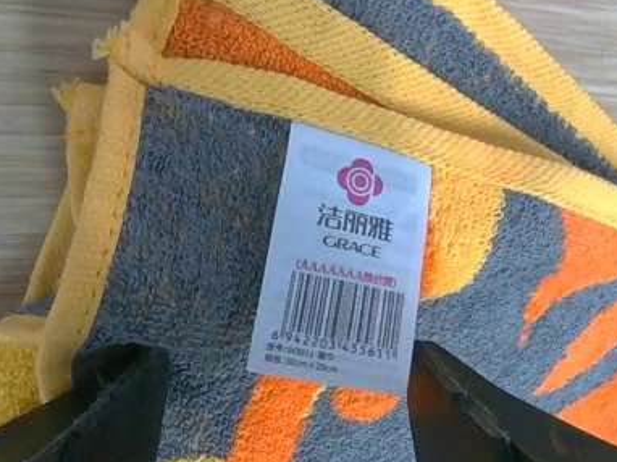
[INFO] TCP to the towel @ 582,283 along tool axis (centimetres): 3
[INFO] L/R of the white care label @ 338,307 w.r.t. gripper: right
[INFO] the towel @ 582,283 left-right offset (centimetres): right: 8
